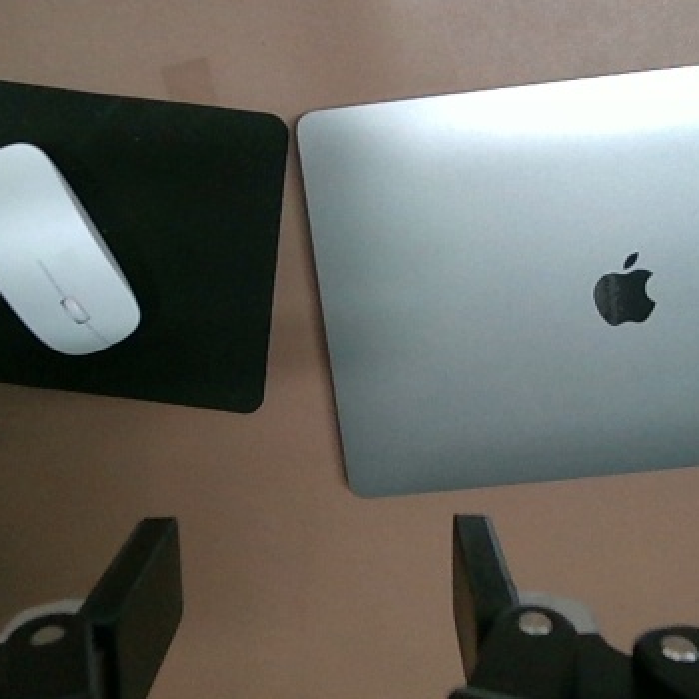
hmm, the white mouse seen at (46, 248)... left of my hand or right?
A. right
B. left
B
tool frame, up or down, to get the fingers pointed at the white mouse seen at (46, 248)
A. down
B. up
B
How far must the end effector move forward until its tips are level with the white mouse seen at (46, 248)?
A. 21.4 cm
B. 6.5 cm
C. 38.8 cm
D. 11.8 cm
A
